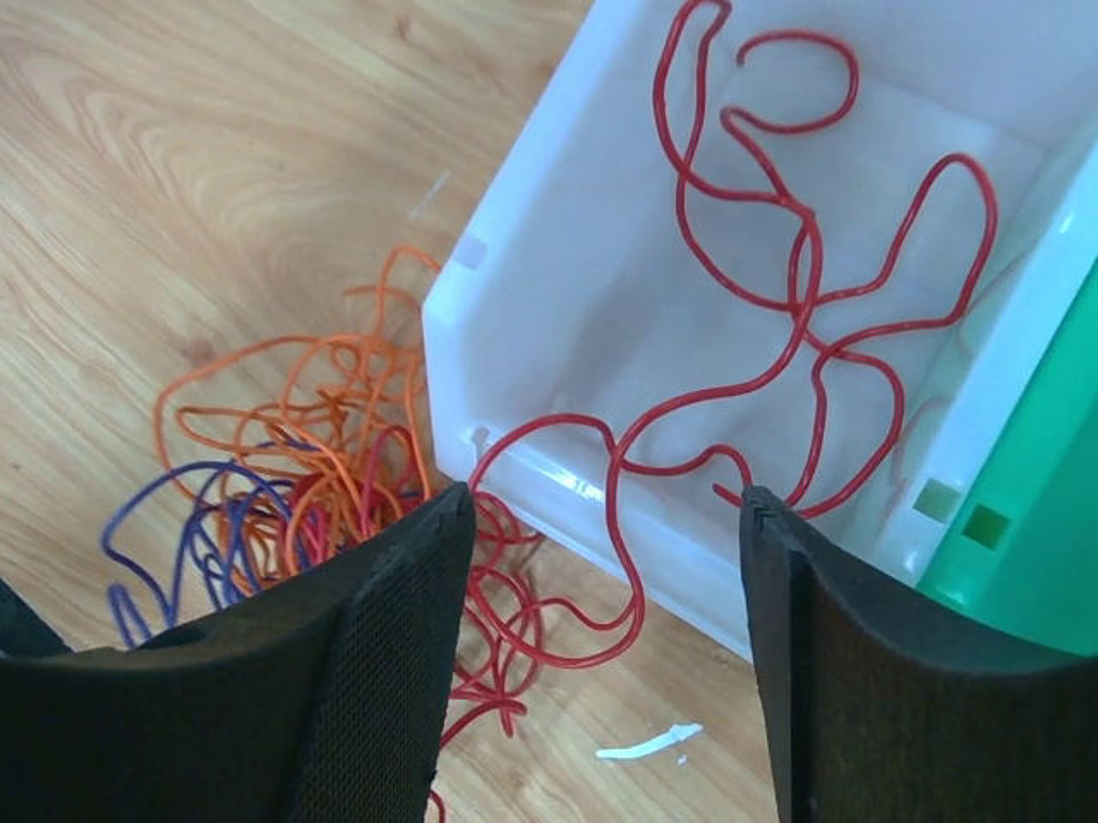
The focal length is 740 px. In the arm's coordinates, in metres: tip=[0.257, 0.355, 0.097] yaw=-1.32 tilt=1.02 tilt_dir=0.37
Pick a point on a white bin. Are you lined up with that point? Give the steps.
White bin: pixel (582, 321)
Spot straight below the gripper: (646, 505)
Gap right in the image ~ -0.026 m
Gap up in the image ~ 0.056 m
Image right, in the arm's axes = (cos(yaw), sin(yaw)) = (cos(-1.32), sin(-1.32)) = (0.248, -0.969)
Image up, in the arm's axes = (-sin(yaw), cos(yaw)) = (0.969, 0.248)
Move = gap right * image right + gap up * image up = -0.026 * (0.248, -0.969) + 0.056 * (0.969, 0.248) = (0.048, 0.039) m
New position = tip + move = (0.257, 0.355) + (0.048, 0.039) = (0.305, 0.394) m
Distance to move = sqrt(0.048**2 + 0.039**2) = 0.062 m
Lined up (within 0.02 m)? 0.062 >= 0.02, so no
